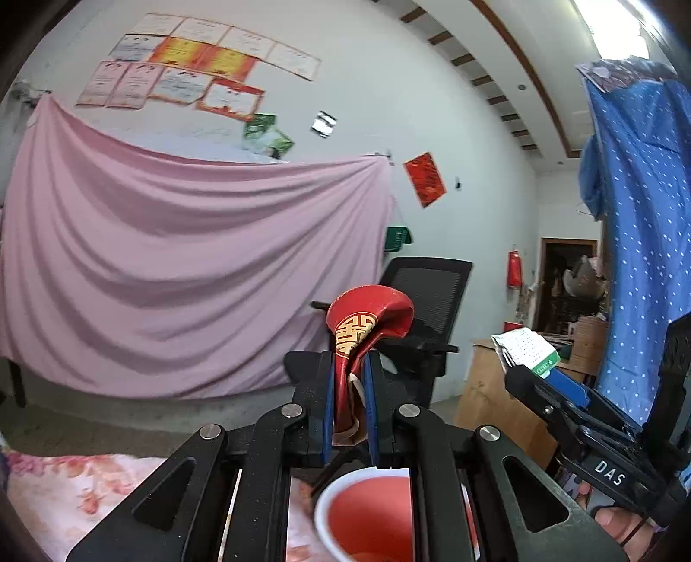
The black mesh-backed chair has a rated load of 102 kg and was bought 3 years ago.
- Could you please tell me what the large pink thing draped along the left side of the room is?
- A hanging pink cloth
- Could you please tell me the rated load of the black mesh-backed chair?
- 102 kg
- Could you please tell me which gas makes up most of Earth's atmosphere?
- Nitrogen
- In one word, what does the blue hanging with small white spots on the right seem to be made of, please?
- Fabric
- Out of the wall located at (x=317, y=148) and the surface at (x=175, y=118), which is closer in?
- The surface at (x=175, y=118).
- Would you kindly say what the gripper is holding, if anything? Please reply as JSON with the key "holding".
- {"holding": "a red item with a gold emblem"}
